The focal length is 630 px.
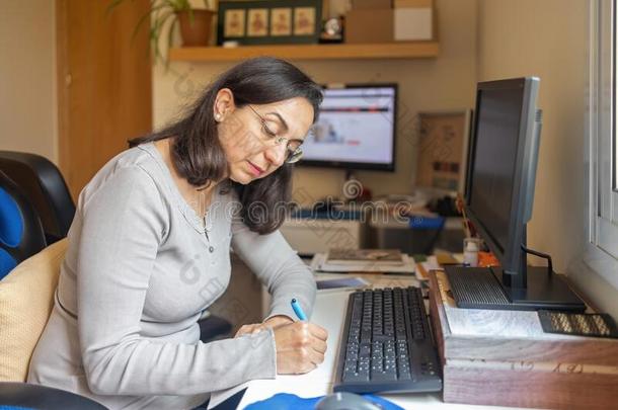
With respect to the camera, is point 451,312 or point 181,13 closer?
point 451,312

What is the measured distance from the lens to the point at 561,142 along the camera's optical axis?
1.34 metres

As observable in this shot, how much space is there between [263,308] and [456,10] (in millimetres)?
1781

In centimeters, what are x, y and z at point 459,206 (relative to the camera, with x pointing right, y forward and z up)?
(45, 188, 0)

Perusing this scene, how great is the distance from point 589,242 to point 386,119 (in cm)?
170

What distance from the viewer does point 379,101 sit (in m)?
2.79

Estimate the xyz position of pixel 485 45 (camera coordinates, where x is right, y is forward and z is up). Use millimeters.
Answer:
(715, 2549, 648)

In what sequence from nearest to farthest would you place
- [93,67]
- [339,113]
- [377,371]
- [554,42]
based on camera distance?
[377,371], [554,42], [339,113], [93,67]

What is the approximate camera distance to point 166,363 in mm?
1022

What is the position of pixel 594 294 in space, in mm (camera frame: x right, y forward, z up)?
(507, 1121, -159)

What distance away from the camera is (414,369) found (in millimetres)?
981

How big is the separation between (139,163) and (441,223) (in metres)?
1.64

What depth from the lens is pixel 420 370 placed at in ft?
3.21

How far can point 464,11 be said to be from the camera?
2.90 m

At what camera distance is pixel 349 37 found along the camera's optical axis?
286 centimetres

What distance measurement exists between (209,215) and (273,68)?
13.3 inches

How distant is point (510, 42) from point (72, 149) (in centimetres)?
298

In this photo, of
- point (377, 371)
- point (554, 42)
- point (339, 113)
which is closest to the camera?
point (377, 371)

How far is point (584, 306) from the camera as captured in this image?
3.42ft

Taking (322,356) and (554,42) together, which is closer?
(322,356)

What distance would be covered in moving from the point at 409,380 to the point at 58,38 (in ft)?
12.1

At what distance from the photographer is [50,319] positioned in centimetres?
118
